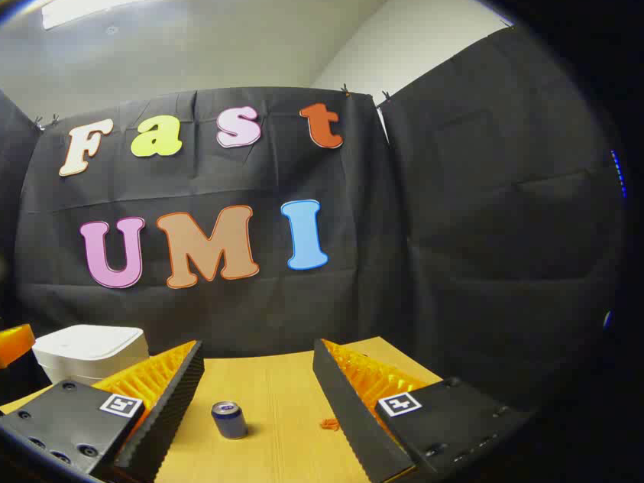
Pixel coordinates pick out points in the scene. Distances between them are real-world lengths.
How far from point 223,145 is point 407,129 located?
2.808ft

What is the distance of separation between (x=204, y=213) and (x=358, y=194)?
64.5cm

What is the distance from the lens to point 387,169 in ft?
3.801

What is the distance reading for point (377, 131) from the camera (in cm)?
117.4

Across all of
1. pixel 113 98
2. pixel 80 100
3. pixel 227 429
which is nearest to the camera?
pixel 227 429

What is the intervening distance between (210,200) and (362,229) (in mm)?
634

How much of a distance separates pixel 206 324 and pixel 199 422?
0.482 meters

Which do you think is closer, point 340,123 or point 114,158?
point 114,158

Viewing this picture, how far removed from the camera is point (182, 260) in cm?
81.2

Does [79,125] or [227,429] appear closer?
[227,429]

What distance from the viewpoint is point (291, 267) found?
955mm

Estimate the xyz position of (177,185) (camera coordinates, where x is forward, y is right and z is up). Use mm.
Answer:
(838, -543, 261)

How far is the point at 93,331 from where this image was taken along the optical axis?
1.069ft

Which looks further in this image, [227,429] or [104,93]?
[104,93]

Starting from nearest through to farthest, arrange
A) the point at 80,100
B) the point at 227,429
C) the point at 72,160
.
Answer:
the point at 227,429
the point at 72,160
the point at 80,100

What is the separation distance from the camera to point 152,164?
0.806m

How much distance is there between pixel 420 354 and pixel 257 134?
4.461 feet

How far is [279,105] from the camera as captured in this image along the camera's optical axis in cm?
101.9

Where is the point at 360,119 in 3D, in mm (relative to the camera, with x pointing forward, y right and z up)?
(1149, 242, 695)

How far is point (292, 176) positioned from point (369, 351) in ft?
2.707

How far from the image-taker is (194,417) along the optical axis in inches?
16.25

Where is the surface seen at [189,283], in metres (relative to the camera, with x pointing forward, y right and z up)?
(0.815, -0.479, -0.176)

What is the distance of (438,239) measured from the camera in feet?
3.292
